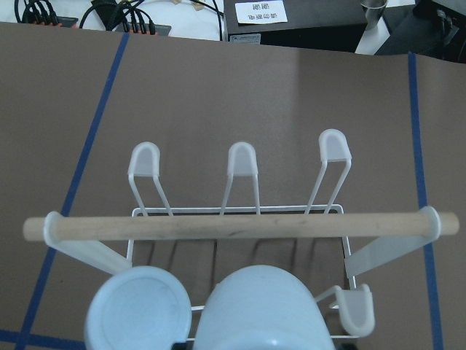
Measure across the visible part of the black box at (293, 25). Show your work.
True size ≈ 22.3 cm
Endpoints: (226, 25), (365, 25)
Size in the image = 365 - 226 = 139 px
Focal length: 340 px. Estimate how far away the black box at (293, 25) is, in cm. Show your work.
Distance = focal length * true size / size in the image = 340 * 22.3 / 139 = 54.5 cm
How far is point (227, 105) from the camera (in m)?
0.432
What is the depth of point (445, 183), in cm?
38.9
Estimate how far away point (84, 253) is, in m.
0.224
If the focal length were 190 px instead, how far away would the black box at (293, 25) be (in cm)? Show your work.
Distance = focal length * true size / size in the image = 190 * 22.3 / 139 = 30.5 cm
